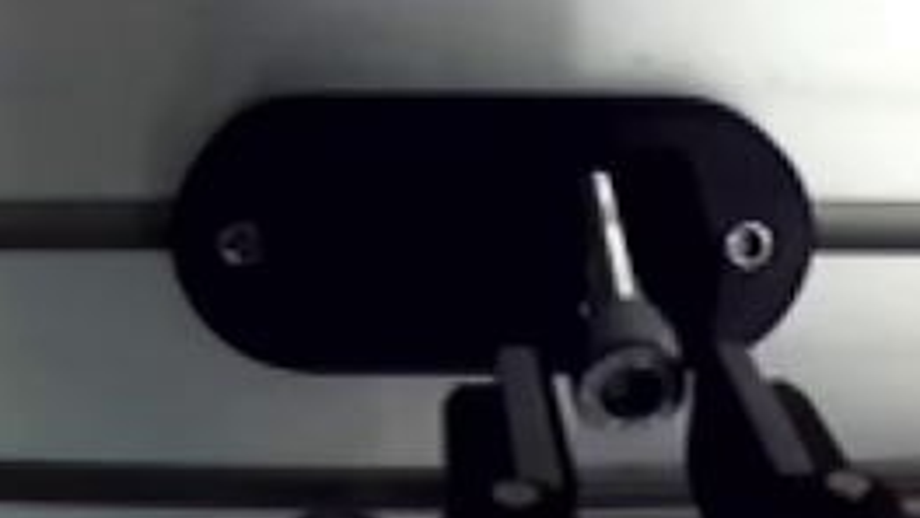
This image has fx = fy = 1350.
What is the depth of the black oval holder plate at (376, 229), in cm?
21.9
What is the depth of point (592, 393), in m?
0.171
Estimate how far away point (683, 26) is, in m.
0.211
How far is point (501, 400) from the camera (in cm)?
16.2
